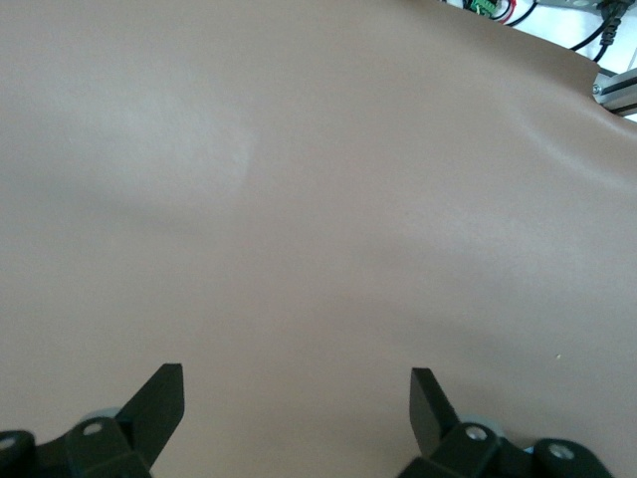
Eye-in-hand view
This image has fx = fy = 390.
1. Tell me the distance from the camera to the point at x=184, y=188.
Somewhere near 0.50m.
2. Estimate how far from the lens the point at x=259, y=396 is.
Maybe 0.53m.
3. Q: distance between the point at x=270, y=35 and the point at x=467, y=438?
They're about 0.50m apart.
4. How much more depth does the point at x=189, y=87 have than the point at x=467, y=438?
It's 0.38m farther away.
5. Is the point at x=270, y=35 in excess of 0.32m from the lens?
yes
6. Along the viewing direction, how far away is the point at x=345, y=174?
The camera is 0.50m from the point at x=345, y=174.
